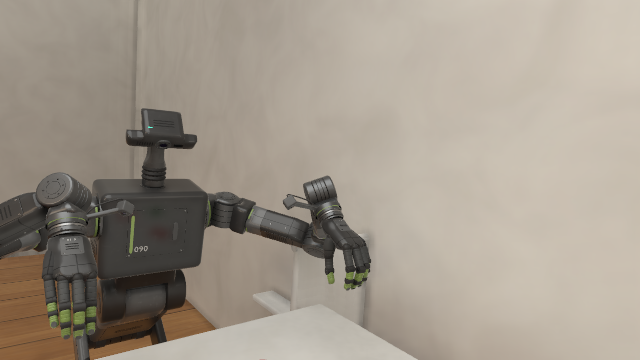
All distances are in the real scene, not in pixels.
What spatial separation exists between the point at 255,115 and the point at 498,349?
1.646 meters

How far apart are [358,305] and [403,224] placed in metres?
0.386

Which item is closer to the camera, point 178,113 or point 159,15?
point 178,113

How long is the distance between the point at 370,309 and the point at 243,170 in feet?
3.895

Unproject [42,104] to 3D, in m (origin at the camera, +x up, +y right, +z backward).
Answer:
(0.727, -2.673, -3.836)

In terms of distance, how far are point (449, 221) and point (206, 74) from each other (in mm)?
2137

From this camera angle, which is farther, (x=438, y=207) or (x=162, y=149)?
(x=438, y=207)

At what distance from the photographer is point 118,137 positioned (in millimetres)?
4276

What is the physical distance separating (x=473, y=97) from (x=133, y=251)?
1.074 m

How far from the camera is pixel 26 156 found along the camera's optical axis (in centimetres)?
380.5

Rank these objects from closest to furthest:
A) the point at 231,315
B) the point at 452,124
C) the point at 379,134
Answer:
the point at 452,124 → the point at 379,134 → the point at 231,315

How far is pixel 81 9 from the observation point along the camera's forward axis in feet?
12.933

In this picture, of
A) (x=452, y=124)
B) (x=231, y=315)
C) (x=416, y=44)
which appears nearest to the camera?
(x=452, y=124)

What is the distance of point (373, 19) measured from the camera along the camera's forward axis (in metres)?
1.521

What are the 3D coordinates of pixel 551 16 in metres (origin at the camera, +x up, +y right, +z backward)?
(0.420, 0.595, -1.024)

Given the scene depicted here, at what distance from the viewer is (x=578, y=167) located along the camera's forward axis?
0.977 metres

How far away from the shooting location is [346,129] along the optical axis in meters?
1.644

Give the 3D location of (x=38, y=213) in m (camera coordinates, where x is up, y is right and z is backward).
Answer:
(-0.060, -0.502, -0.710)

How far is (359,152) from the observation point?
1584mm

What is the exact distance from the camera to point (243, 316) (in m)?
2.367

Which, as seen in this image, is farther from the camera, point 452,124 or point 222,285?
point 222,285

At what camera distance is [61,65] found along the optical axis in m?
3.894

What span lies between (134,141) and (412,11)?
995mm
